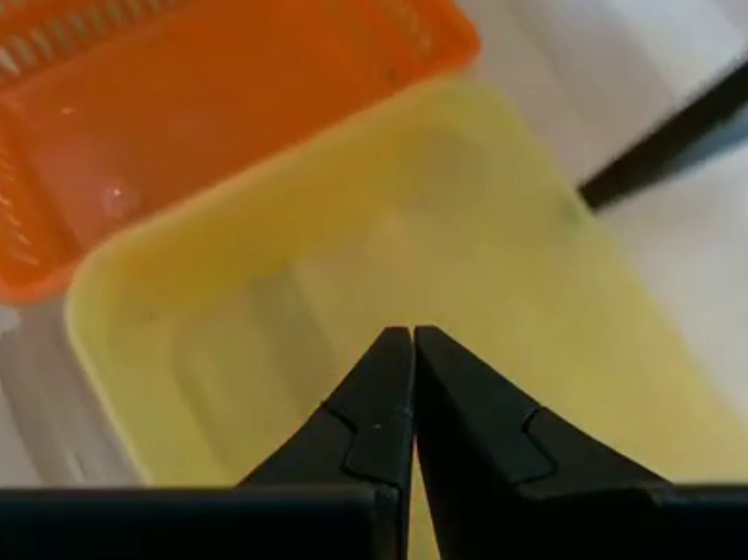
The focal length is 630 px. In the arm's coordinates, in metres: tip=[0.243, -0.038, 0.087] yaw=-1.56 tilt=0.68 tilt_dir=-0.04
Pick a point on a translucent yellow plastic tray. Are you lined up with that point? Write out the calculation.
Translucent yellow plastic tray: pixel (414, 222)
Spot straight below the gripper: (385, 411)
Error right in the image ~ 0.011 m
Error up in the image ~ 0.067 m
Image right, in the arm's axes = (cos(yaw), sin(yaw)) = (cos(-1.56), sin(-1.56)) = (0.011, -1.000)
Image up, in the arm's axes = (-sin(yaw), cos(yaw)) = (1.000, 0.011)
Move = error right * image right + error up * image up = 0.011 * (0.011, -1.000) + 0.067 * (1.000, 0.011) = (0.067, -0.010) m
Target = tip + move = (0.243, -0.038) + (0.067, -0.010) = (0.310, -0.048) m
Distance to move = sqrt(0.067**2 + (-0.010)**2) = 0.068 m
Lined up (within 0.02 m)? 0.068 >= 0.02, so no
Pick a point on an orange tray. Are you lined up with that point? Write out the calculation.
Orange tray: pixel (111, 52)
Spot straight below the gripper: (385, 411)
Error right in the image ~ -0.103 m
Error up in the image ~ 0.127 m
Image right, in the arm's axes = (cos(yaw), sin(yaw)) = (cos(-1.56), sin(-1.56)) = (0.011, -1.000)
Image up, in the arm's axes = (-sin(yaw), cos(yaw)) = (1.000, 0.011)
Move = error right * image right + error up * image up = -0.103 * (0.011, -1.000) + 0.127 * (1.000, 0.011) = (0.126, 0.104) m
Target = tip + move = (0.243, -0.038) + (0.126, 0.104) = (0.369, 0.066) m
Distance to move = sqrt(0.126**2 + 0.104**2) = 0.163 m
Lined up (within 0.02 m)? 0.163 >= 0.02, so no
